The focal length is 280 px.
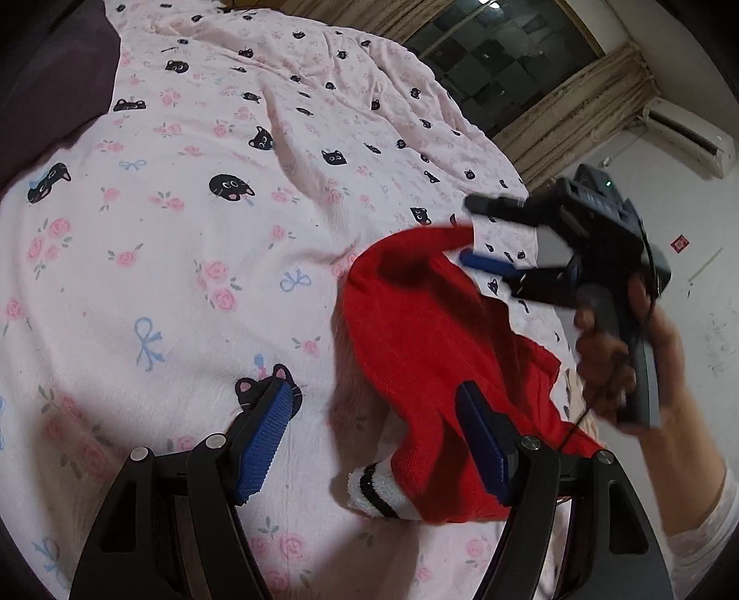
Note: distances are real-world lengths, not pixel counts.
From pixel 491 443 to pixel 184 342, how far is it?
0.359 feet

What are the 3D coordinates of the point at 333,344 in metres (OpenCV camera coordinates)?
(-0.018, 0.016, 0.142)

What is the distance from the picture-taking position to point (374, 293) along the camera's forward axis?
0.173 meters

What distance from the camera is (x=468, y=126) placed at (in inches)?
26.07

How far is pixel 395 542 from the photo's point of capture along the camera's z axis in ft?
0.309

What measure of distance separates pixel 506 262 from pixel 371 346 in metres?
0.161

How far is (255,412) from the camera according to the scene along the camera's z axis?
8.5cm

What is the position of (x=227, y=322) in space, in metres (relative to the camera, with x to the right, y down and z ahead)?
(-0.059, 0.004, 0.106)

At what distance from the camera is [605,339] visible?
0.498 feet

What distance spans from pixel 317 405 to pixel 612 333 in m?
0.196

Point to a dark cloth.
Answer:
[51,83]

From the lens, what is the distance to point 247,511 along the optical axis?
0.230 feet

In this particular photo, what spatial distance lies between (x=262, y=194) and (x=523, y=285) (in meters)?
0.225

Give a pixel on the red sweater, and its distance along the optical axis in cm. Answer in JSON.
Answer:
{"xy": [416, 333], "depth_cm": 17.1}

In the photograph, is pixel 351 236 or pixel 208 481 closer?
pixel 208 481

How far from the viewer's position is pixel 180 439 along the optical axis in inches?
2.74

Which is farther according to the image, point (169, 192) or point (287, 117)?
point (287, 117)

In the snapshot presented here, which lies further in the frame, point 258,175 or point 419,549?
point 258,175

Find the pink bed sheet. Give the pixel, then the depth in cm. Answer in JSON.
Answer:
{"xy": [185, 231], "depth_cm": 11.4}

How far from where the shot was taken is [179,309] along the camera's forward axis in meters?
0.093
